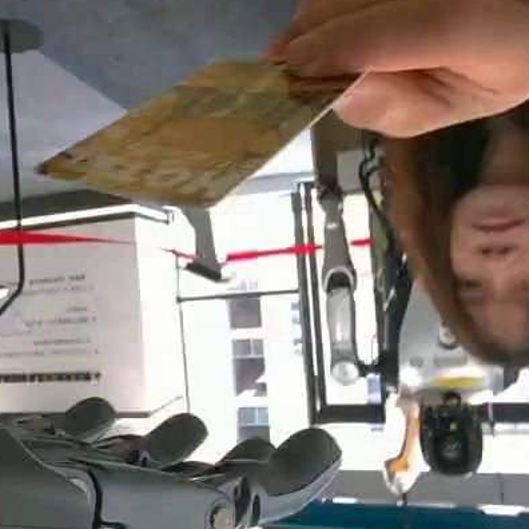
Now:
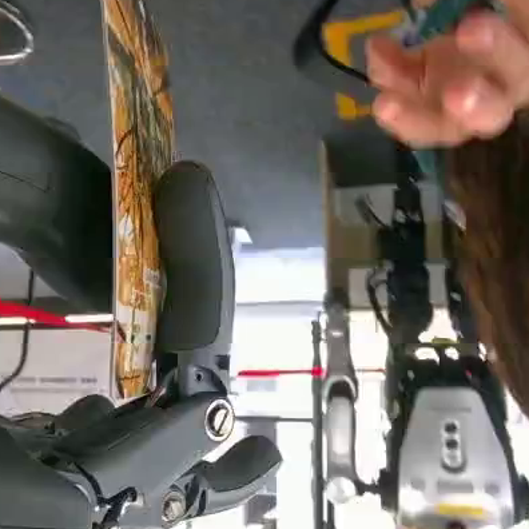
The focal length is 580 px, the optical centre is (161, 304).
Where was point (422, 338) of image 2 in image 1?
hidden
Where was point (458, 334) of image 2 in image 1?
hidden
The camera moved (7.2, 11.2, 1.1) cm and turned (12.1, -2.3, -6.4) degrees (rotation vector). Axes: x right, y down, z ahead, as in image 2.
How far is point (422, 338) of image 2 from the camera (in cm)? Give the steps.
Same point in image 1: hidden, so can't triangulate
Depth ≈ 170.4 cm
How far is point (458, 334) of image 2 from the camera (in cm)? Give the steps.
Same point in image 1: hidden, so can't triangulate
Depth ≈ 170.1 cm
